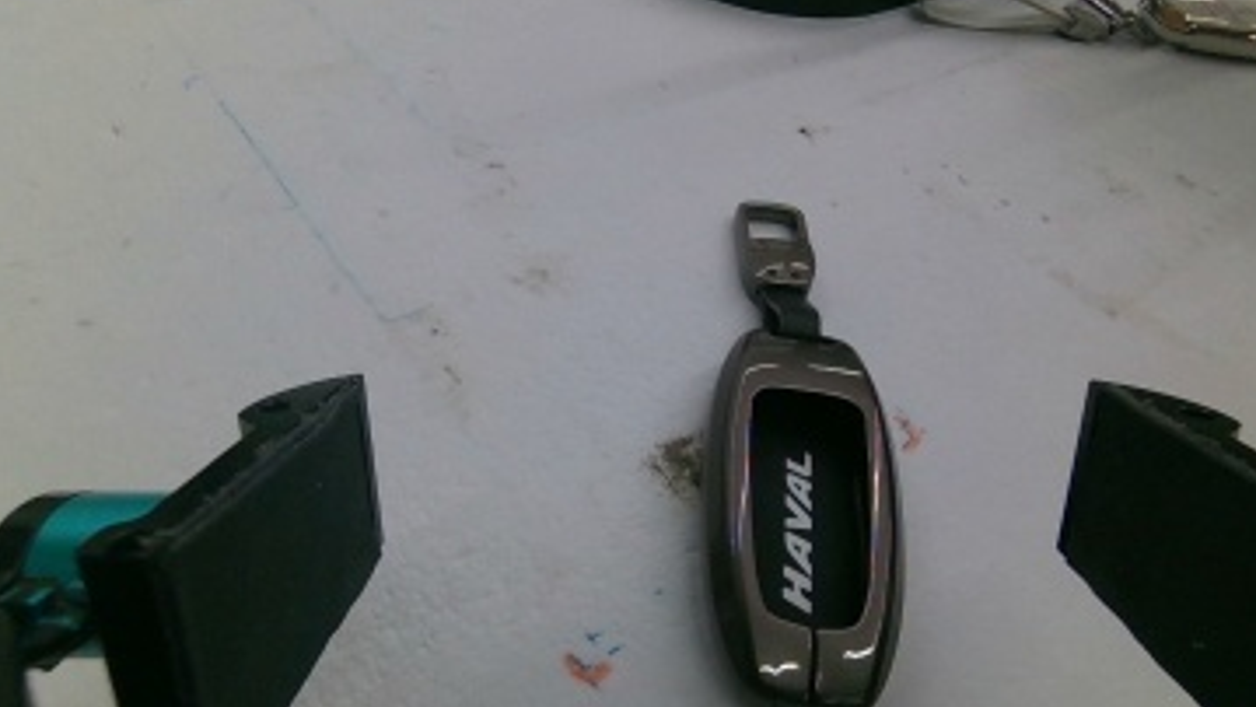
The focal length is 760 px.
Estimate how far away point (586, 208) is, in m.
0.242
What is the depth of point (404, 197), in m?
0.237
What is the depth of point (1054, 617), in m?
0.164
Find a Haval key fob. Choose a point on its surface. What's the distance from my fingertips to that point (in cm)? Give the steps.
Where the fingertips would meet: at (708, 421), depth ≈ 11.4 cm
Haval key fob: at (799, 467), depth ≈ 16.9 cm
Ahead = object depth - fingertip depth = 16.9 - 11.4 = 5.5 cm
Right of the fingertips ≈ 2.5 cm
Down from the fingertips ≈ 1.4 cm
Straight-line distance = √(ahead² + right² + down²) = √(5.5² + 2.5² + 1.4²) = 6.2 cm
